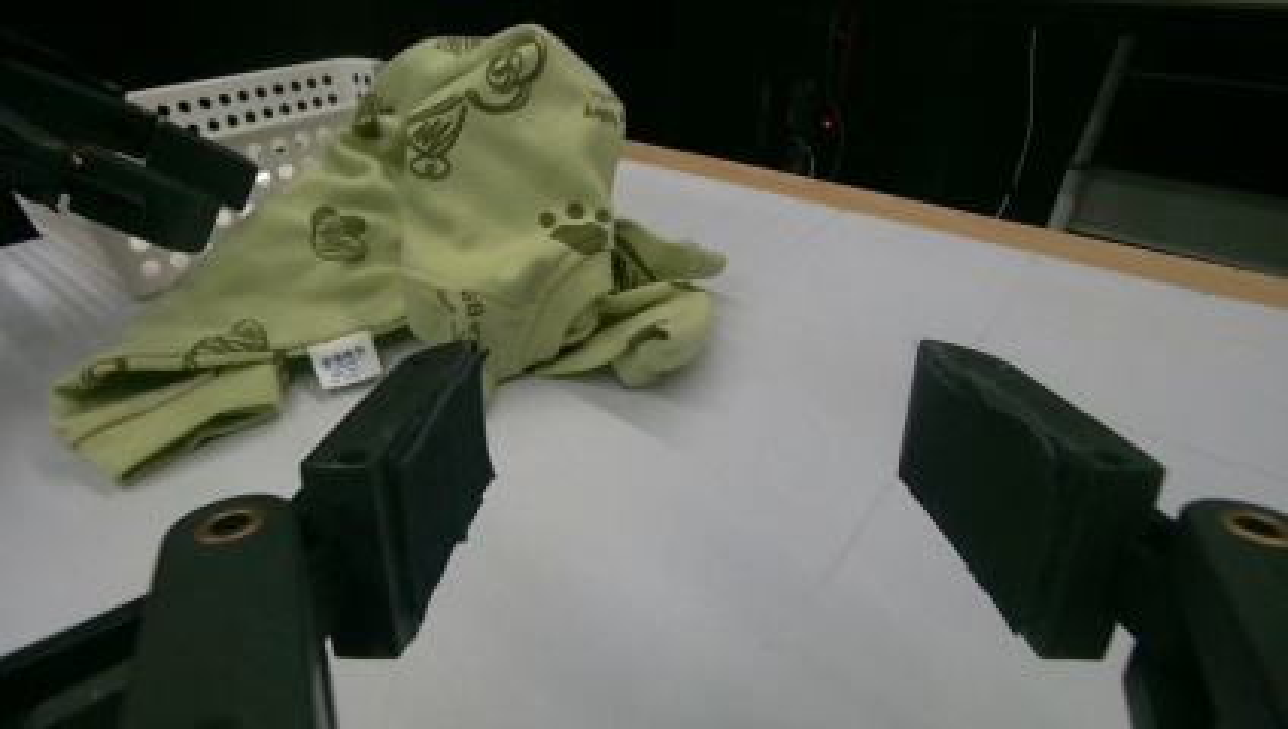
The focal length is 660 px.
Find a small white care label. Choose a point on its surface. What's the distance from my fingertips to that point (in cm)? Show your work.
Where the fingertips would meet: at (695, 402), depth ≈ 11.2 cm
Small white care label: at (347, 359), depth ≈ 27.9 cm
Forward = object depth - fingertip depth = 27.9 - 11.2 = 16.7 cm
Right of the fingertips ≈ -13.4 cm
Down from the fingertips ≈ -0.8 cm
Total distance = √(forward² + right² + down²) = √(16.7² + (-13.4)² + (-0.8)²) = 21.4 cm
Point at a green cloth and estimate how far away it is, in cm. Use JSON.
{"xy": [441, 232], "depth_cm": 26.5}
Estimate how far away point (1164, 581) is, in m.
0.065
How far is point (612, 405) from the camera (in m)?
0.269
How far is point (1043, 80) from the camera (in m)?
1.410
